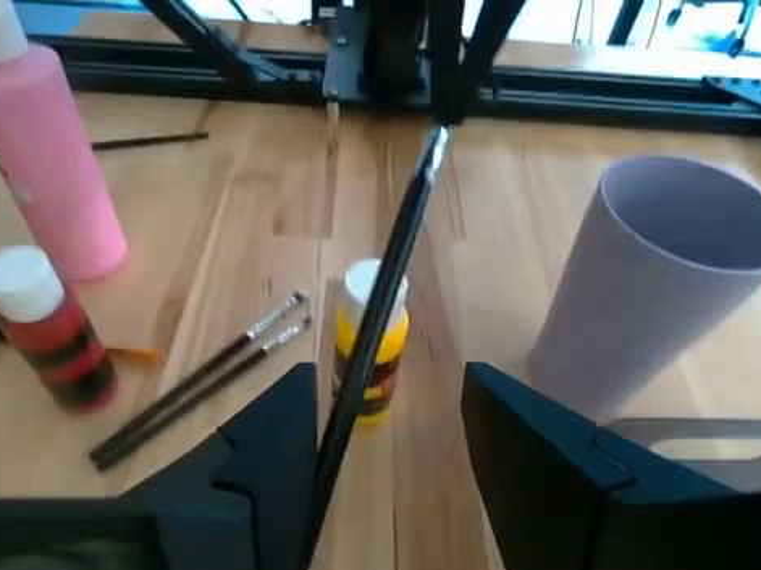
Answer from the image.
If the cup at (661,291) and the small yellow bottle at (388,378) were packed into a tray keeping their left-to-right order from the photo, which end would the cup at (661,291) go in, right or left?
Answer: Right.
If the cup at (661,291) were pushed straight away from the small yellow bottle at (388,378), which way would it move from the camera's view, left or right?
Answer: Right.
